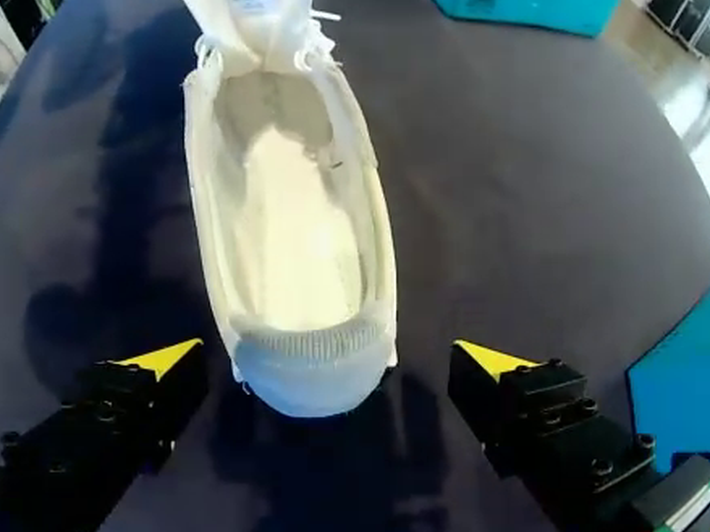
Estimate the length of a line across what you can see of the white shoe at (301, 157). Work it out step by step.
True size ≈ 7.4 cm
Edge pixels: (189, 176), (372, 146)
Size in the image = √((372 − 189)² + (176 − 146)²) = 185 px
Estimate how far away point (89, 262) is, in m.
0.21
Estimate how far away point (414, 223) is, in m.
0.22
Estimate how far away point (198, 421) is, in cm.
16.6
